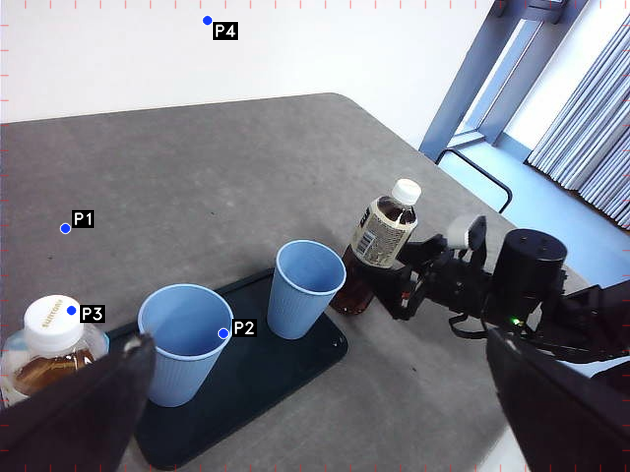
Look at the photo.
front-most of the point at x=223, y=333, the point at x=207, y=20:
point at x=223, y=333
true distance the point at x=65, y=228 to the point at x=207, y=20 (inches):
18.0
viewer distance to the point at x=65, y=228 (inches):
22.8
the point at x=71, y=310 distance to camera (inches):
10.7
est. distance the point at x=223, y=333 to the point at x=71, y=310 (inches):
6.8
